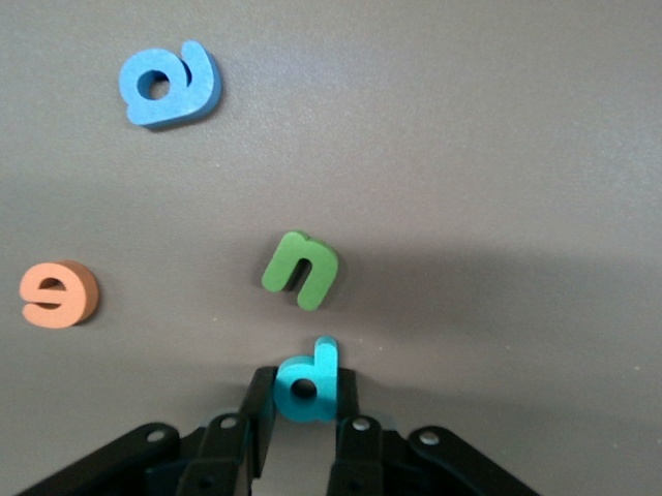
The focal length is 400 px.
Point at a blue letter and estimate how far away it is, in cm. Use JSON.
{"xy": [171, 85], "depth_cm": 13.8}
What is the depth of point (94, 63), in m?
0.14
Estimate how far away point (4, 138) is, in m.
0.15
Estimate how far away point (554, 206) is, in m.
0.15
